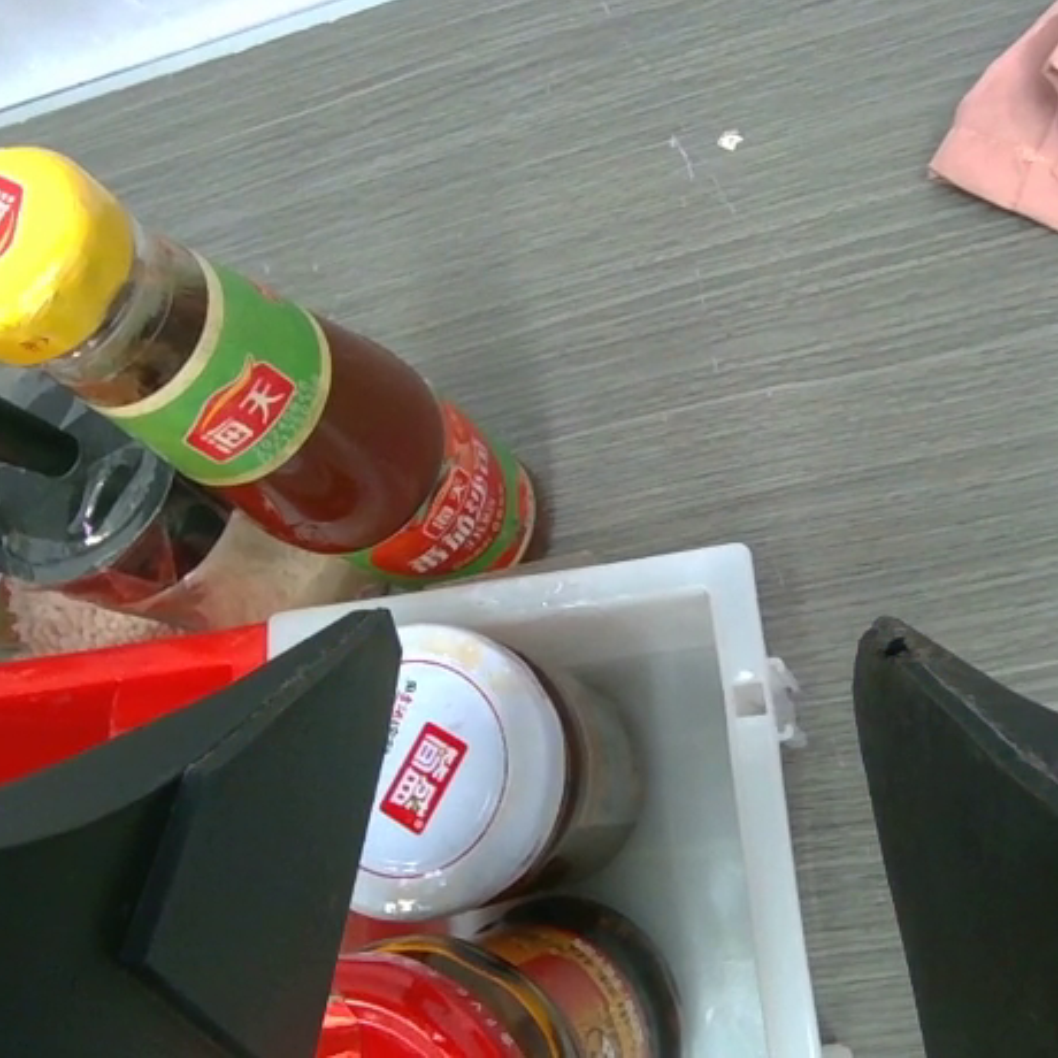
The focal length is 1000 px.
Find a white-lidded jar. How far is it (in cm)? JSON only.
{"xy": [509, 780], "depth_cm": 20.1}
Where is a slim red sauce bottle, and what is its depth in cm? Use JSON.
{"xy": [272, 401], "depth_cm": 19.1}
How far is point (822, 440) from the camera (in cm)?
30.5
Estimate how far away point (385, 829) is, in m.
0.20
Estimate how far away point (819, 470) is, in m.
0.30
